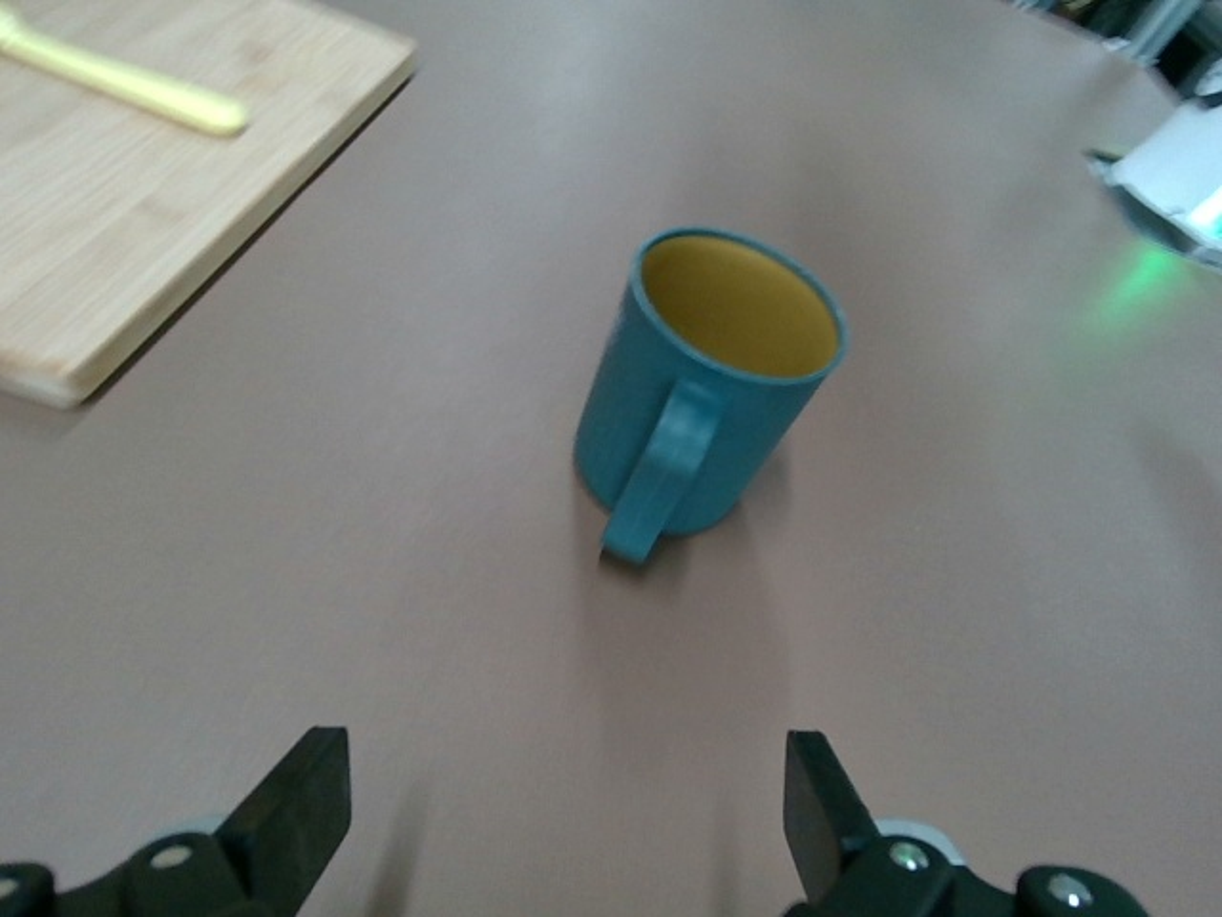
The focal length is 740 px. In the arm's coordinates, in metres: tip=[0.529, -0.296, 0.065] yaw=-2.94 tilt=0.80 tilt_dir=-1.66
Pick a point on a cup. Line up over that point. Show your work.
Cup: pixel (728, 335)
Going straight down, the gripper lands at: (516, 823)
Offset right in the picture ≈ 0.067 m
Offset up in the picture ≈ 0.178 m
Picture right, in the arm's axes = (cos(yaw), sin(yaw)) = (cos(-2.94), sin(-2.94)) = (-0.980, -0.200)
Picture up, in the arm's axes = (-sin(yaw), cos(yaw)) = (0.200, -0.980)
Move = offset right × picture right + offset up × picture up = 0.067 × (-0.980, -0.200) + 0.178 × (0.200, -0.980) = (-0.030, -0.188) m
Goal = tip + move = (0.529, -0.296) + (-0.030, -0.188) = (0.499, -0.484) m
Distance to move = √((-0.030)² + (-0.188)²) = 0.190 m
Lined up before moving (within 0.02 m)? 0.190 ≥ 0.02, so no
